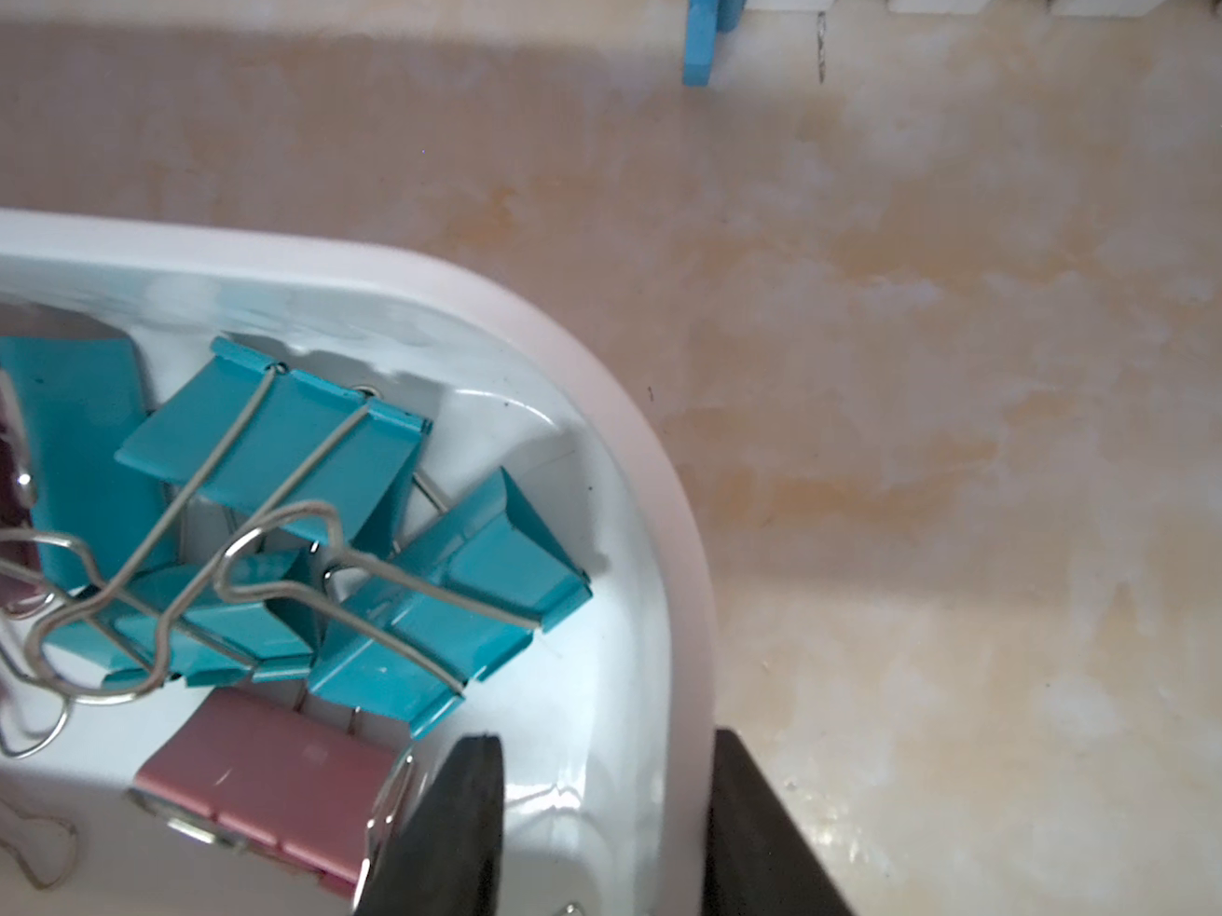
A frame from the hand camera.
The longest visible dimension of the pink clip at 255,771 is forty-seven millimetres.
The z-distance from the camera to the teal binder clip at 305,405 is one hundred thirty-three millimetres.
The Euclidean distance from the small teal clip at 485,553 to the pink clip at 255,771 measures seventy-two millimetres.
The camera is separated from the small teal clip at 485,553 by one hundred twenty-six millimetres.
